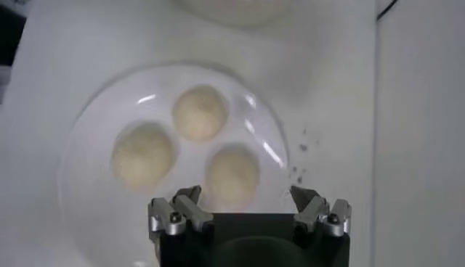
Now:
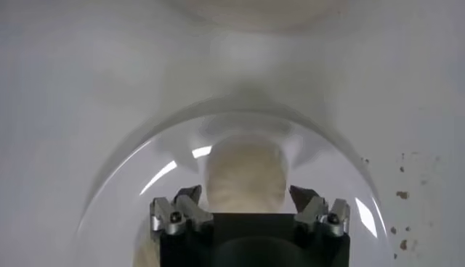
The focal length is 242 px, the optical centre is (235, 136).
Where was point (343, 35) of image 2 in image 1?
[279, 40]
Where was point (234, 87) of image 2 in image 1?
[202, 56]
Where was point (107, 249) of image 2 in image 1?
[94, 140]
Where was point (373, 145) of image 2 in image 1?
[288, 112]
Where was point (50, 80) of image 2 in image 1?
[74, 22]
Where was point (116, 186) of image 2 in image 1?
[111, 97]
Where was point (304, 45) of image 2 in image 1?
[253, 40]
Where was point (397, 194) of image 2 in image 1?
[300, 146]
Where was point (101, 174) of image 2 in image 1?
[98, 92]
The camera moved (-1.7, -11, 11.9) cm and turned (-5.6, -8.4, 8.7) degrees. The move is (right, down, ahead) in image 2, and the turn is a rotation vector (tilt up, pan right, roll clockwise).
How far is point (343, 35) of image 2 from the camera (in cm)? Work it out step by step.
Same point in image 1: (279, 40)
Lens distortion: small
Corrected for the turn = (279, 40) rotated by (5.6, 8.4, -8.7) degrees = (301, -1)
Disparity in x = 301 − 343 = -42 px
Pixels from centre = 301 − 235 = 66 px
Depth = (focal length × move right − pixels from centre × move ahead) ÷ disparity = (242 × (-1.7) − 66 × 11.9) ÷ (-42) = (-411.4 − 785.4) ÷ (-42) = -1196.8 ÷ (-42) = 28.5 cm
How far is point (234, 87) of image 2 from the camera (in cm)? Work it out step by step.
Same point in image 1: (202, 56)
Lens distortion: small
Corrected for the turn = (202, 56) rotated by (5.6, 8.4, -8.7) degrees = (223, 34)
Disparity in y = 34 − 87 = -53 px
Pixels from centre = 34 − 136 = -102 px
Depth = (focal length × move down − pixels from centre × move ahead) ÷ disparity = (242 × (-11) − (-102) × 11.9) ÷ (-53) = (-2662 − (-1213.8)) ÷ (-53) = -1448.2 ÷ (-53) = 27.3 cm
